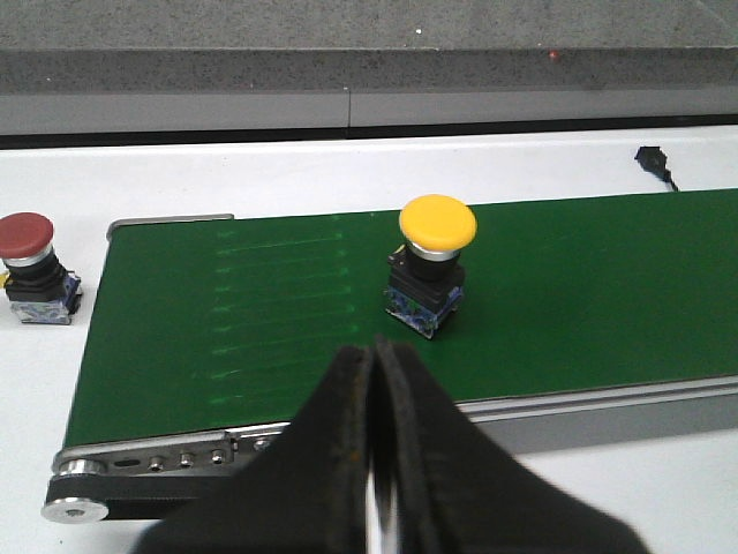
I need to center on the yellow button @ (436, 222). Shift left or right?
right
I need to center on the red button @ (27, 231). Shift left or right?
left
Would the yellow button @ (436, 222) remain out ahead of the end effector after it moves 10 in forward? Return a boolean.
false
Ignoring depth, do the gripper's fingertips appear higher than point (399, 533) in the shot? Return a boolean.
true
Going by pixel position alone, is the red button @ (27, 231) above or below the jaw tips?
above
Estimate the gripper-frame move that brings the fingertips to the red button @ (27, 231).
left by 8.2 in; down by 1.5 in; forward by 9.5 in
